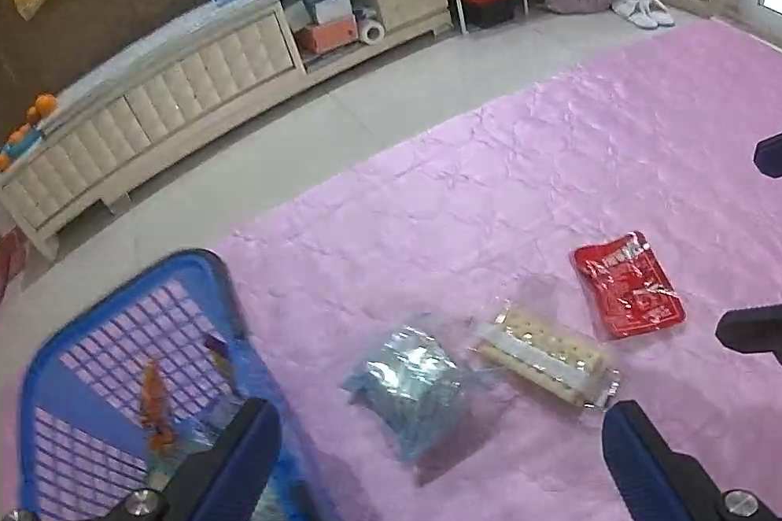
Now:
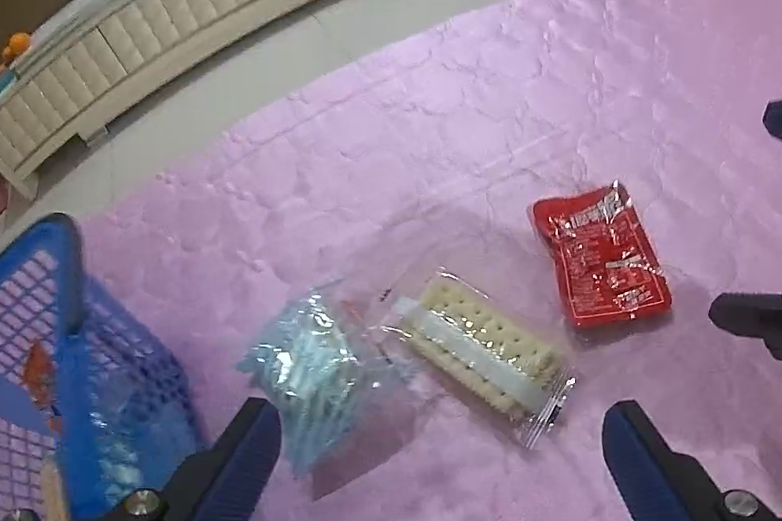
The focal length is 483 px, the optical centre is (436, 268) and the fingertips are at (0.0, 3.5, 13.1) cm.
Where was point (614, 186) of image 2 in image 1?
[633, 234]
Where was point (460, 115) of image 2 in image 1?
[506, 184]
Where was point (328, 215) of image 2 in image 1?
[405, 265]
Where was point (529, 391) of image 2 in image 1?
[588, 384]
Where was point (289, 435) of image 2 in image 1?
[401, 433]
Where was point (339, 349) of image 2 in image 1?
[442, 359]
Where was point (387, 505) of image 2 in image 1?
[481, 485]
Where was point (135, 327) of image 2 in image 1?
[252, 352]
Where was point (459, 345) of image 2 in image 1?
[531, 355]
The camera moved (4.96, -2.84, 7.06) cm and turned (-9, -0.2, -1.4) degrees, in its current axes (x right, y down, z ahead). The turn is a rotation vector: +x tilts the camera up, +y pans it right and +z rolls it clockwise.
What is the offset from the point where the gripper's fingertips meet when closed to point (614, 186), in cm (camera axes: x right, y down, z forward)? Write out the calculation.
Match in image 1: (633, 234)
Lens distortion: too large to triangulate
Depth ≈ 27.6 cm
Right of the camera ≈ 10.7 cm
Down from the camera ≈ -4.9 cm
From the fingertips = (right, down, depth) - fingertips = (10.7, -4.9, 27.6) - (0.0, 3.5, 13.1) = (10.7, -8.4, 14.5) cm
Between the fingers? no
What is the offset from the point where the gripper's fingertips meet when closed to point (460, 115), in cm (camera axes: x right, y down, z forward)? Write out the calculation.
Match in image 1: (506, 184)
Lens distortion: small
Without the rotation = (506, 184) rotated by (9, 0.2, 1.4) degrees = (514, 105)
Shift in x = 514 - 460 = 54 px
Pixels from centre = 514 - 436 = 78 px
Depth = (focal length · move right - pixels from centre · move ahead) / shift = (483 · 4.96 - 78 · 7.06) / 54 = (2395.68 - 550.68) / 54 = 1845 / 54 = 34.2 cm
Right of the camera ≈ 1.8 cm
Down from the camera ≈ -11.3 cm
From the fingertips = (right, down, depth) - fingertips = (1.8, -11.3, 34.2) - (0.0, 3.5, 13.1) = (1.8, -14.8, 21.1) cm
Between the fingers? no
